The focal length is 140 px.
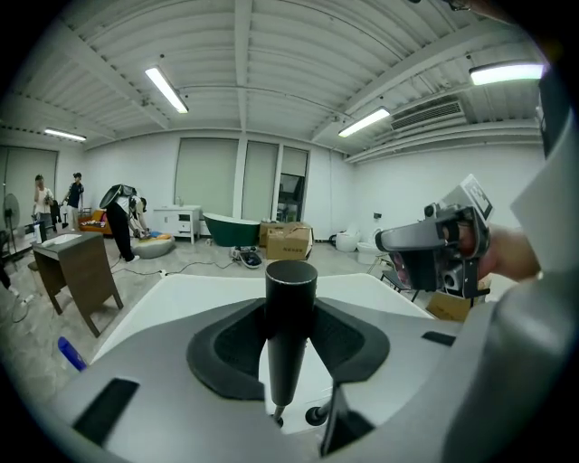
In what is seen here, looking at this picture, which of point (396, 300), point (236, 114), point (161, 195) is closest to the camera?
point (396, 300)

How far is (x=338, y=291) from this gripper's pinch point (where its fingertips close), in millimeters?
975

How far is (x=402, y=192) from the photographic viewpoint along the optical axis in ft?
7.512

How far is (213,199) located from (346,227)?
12.508 feet

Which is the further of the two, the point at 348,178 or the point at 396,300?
the point at 348,178

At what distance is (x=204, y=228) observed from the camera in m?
3.115

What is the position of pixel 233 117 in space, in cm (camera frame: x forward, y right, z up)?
(234.1, -113.6, 254.0)

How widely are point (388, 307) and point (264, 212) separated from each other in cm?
325.2

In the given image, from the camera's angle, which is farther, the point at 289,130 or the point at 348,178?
the point at 348,178

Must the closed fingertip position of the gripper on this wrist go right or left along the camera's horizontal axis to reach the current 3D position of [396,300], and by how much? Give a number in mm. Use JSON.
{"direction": "right", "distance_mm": 715}

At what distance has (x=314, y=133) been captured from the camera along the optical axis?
2807mm

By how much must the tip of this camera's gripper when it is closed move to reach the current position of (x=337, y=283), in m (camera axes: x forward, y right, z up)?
(0.806, 0.368, -0.314)

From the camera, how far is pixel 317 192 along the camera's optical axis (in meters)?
3.601

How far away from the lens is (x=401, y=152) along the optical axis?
84.75 inches

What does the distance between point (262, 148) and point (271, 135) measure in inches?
16.64

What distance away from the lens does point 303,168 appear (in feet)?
11.481

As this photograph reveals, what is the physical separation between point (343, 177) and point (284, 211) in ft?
6.556

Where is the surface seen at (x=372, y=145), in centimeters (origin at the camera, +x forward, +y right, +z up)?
(268.4, 213.0, 216.9)

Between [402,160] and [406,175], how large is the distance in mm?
395

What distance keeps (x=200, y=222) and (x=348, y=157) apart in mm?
4288

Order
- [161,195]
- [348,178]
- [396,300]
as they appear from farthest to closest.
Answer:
[348,178], [161,195], [396,300]

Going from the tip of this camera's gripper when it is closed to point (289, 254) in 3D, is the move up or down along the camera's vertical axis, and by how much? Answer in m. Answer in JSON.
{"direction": "down", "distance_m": 0.348}

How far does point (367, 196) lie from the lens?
3.248m

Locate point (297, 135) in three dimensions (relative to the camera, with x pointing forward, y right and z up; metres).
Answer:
(2.956, 0.282, 2.435)

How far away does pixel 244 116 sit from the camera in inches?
85.10

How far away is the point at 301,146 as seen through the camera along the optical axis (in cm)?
324.4
